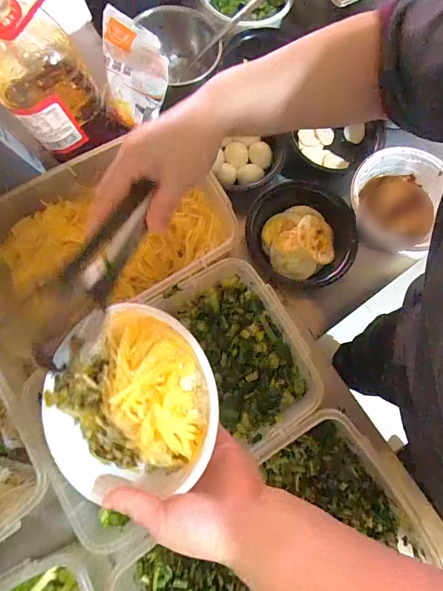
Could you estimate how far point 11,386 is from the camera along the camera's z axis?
1.494 feet

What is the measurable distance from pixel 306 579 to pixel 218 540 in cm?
6.7

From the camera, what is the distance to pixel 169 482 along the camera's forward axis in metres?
0.343

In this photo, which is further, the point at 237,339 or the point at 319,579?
the point at 237,339

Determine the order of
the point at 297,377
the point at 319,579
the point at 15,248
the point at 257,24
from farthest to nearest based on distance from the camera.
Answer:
1. the point at 257,24
2. the point at 15,248
3. the point at 297,377
4. the point at 319,579

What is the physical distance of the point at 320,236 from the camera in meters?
0.555

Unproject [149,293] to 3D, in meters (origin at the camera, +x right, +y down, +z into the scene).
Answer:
(-0.083, -0.007, 0.456)

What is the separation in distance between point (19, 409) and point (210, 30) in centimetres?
63.7

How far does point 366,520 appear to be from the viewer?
444mm

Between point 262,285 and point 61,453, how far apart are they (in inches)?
10.41

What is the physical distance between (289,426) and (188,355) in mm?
170

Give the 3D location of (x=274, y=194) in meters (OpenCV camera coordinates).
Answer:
(0.083, -0.161, 0.557)

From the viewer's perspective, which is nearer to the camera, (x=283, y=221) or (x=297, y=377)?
(x=297, y=377)

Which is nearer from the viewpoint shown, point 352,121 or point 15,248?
point 352,121

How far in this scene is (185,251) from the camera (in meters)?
0.530

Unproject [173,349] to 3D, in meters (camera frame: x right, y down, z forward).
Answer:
(-0.040, 0.043, 0.330)

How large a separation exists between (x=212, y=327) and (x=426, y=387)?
0.844 ft

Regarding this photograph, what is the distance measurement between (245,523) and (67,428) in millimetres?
182

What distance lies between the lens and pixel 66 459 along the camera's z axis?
367 millimetres

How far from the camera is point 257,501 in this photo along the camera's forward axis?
319 mm

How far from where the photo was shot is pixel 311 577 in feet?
0.910

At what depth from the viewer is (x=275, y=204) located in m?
0.573

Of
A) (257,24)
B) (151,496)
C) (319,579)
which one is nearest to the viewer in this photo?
(319,579)
